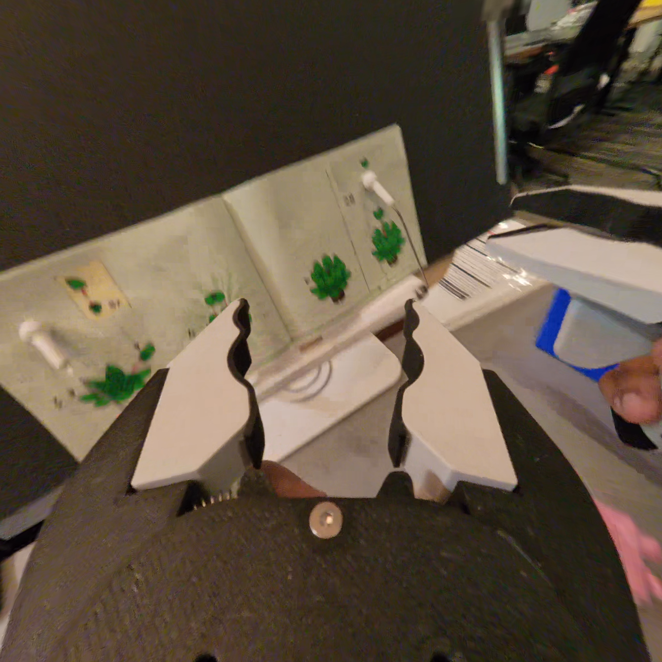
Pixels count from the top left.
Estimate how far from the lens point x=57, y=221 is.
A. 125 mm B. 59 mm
A
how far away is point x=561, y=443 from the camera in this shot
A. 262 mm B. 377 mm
A
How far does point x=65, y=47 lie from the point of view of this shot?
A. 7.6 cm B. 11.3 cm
B
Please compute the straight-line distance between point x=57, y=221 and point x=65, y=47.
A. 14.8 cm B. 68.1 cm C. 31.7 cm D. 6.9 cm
D
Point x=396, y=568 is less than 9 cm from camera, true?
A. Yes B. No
A
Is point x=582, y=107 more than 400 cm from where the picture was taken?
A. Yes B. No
B
